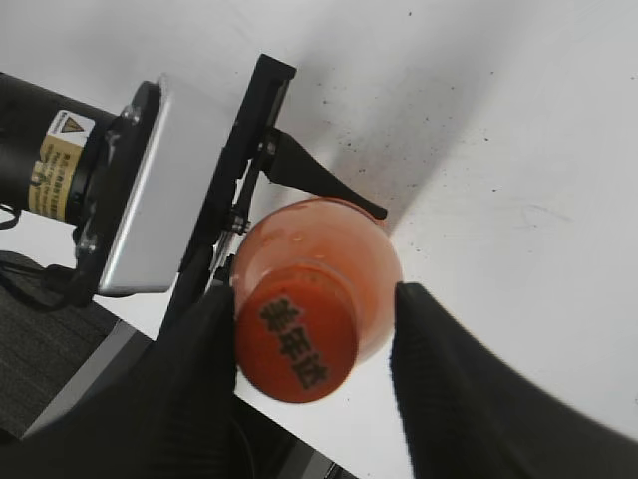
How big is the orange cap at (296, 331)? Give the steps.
Actual size ≈ 2.9 cm
Opposite edges: (296, 266), (296, 402)
Apparent size = 402 - 266 = 136 px
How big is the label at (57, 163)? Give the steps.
Actual size ≈ 4.6 cm
Opposite edges: (42, 214), (74, 113)
Apparent size = √((74 - 42)² + (214 - 113)²) = 106 px
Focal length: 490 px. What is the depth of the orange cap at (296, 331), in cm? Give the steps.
Depth = focal length · actual size / apparent size = 490 · 2.9 / 136 = 10.4 cm
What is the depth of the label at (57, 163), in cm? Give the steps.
Depth = focal length · actual size / apparent size = 490 · 4.6 / 106 = 21.3 cm
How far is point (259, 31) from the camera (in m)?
0.339
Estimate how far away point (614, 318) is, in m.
0.329
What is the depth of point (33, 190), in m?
0.203
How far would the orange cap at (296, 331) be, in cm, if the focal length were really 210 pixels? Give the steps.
Depth = focal length · actual size / apparent size = 210 · 2.9 / 136 = 4.5 cm
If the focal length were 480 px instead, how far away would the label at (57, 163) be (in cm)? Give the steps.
Depth = focal length · actual size / apparent size = 480 · 4.6 / 106 = 20.8 cm
